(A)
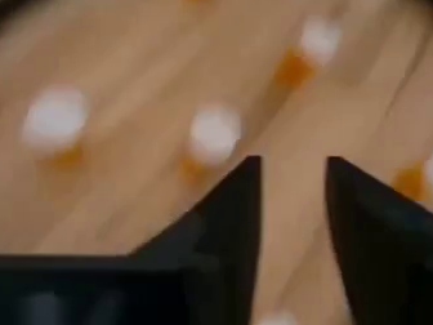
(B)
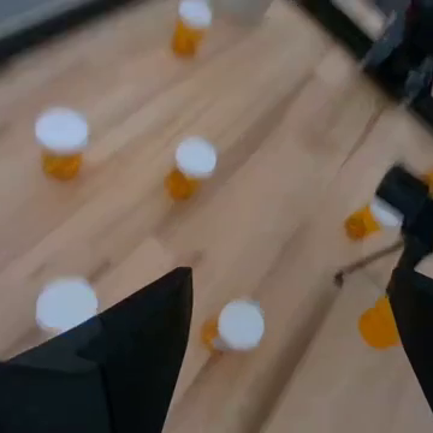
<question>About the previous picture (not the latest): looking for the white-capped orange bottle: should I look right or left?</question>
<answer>Right</answer>
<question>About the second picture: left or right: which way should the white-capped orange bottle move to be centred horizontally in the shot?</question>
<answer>Right</answer>
